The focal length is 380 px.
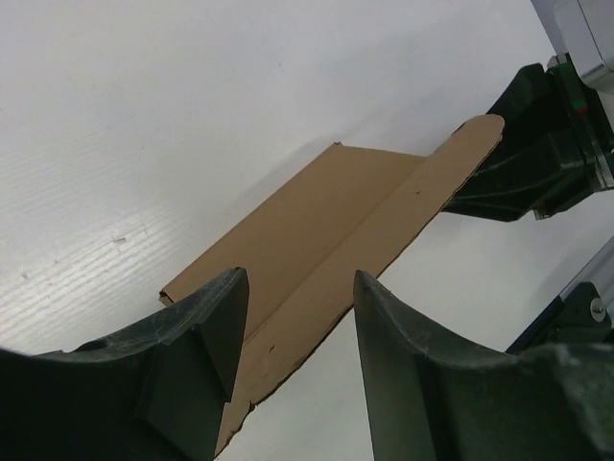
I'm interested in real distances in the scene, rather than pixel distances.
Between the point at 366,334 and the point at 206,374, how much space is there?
4.6 cm

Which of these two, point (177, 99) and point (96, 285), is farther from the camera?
point (177, 99)

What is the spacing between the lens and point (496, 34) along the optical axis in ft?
1.541

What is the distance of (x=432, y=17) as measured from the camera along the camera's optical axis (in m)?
0.431

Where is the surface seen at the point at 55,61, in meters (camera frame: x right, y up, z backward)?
(-0.193, 0.130, -0.280)

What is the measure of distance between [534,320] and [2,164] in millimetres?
534

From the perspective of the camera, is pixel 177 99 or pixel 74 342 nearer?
pixel 74 342

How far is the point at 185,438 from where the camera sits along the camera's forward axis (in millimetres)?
82

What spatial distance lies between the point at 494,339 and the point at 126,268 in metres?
0.377

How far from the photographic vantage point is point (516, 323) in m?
0.427

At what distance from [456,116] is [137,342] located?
0.434m

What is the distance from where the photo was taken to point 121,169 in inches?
11.37

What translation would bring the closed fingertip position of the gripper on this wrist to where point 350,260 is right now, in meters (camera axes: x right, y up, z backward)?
(0.022, 0.004, -0.017)

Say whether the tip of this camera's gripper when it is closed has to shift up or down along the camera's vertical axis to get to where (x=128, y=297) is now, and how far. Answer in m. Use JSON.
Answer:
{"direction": "down", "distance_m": 0.031}

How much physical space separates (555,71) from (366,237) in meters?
0.142

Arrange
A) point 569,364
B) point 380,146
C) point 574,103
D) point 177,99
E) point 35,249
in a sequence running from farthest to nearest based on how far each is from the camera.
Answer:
1. point 380,146
2. point 177,99
3. point 35,249
4. point 574,103
5. point 569,364

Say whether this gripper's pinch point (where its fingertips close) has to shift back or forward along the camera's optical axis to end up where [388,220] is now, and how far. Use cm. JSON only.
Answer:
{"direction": "forward", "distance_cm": 3.0}

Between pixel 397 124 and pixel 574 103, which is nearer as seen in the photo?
pixel 574 103

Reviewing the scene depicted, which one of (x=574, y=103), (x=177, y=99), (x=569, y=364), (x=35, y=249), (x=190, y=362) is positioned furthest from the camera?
(x=177, y=99)

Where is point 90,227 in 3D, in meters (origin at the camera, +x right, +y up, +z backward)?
(-0.164, 0.005, -0.277)

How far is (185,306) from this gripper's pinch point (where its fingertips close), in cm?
5.7

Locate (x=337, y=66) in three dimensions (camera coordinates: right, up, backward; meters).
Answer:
(0.026, 0.167, -0.374)

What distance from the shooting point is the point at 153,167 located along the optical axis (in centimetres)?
29.8

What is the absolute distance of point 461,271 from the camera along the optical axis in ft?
1.330

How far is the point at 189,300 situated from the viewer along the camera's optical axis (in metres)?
0.107

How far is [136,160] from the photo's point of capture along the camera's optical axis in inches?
11.57

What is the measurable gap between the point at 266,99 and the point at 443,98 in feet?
0.690
